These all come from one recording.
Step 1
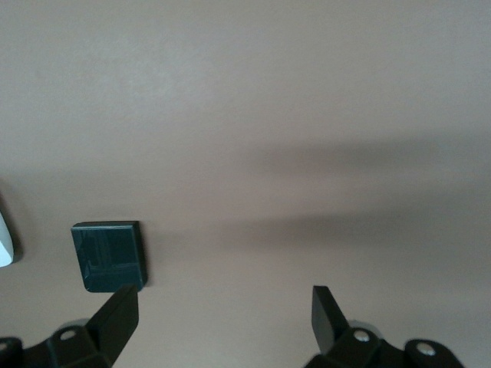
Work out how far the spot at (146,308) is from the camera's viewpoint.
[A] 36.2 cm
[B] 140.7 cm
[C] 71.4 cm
[A] 36.2 cm

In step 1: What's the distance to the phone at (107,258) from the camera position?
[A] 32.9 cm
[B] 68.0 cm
[A] 32.9 cm

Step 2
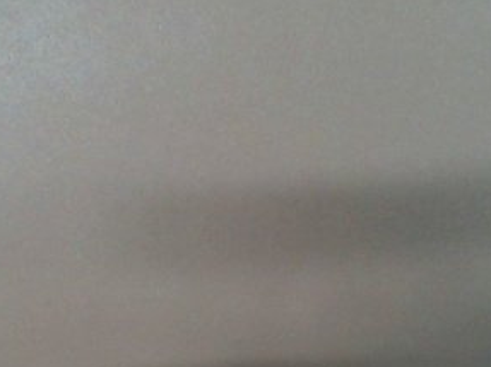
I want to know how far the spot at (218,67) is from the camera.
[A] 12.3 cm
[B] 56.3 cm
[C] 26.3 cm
[C] 26.3 cm

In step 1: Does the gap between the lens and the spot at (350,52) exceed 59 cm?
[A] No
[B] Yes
[A] No

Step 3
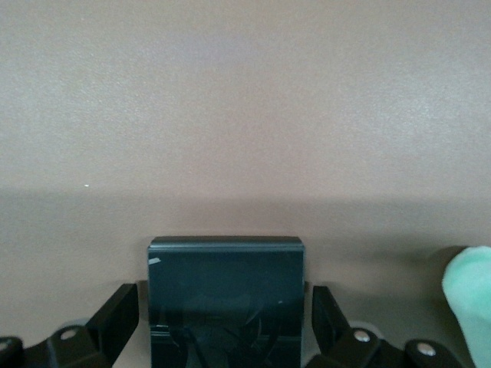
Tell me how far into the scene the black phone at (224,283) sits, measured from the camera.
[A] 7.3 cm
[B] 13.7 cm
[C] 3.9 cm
[B] 13.7 cm

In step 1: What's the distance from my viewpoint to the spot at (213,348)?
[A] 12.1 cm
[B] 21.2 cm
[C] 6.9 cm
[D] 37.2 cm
[D] 37.2 cm

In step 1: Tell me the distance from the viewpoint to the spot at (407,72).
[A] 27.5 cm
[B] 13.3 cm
[A] 27.5 cm

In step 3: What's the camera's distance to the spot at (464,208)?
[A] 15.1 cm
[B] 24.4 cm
[A] 15.1 cm

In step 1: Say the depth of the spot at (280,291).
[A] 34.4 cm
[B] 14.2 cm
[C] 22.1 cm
[A] 34.4 cm

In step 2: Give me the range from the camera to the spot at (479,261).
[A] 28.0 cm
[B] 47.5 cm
[A] 28.0 cm

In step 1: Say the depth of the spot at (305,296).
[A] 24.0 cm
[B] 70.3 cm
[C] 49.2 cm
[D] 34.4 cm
[D] 34.4 cm

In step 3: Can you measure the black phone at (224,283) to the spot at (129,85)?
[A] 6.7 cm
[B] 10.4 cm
[B] 10.4 cm

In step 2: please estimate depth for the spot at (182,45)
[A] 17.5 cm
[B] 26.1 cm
[B] 26.1 cm

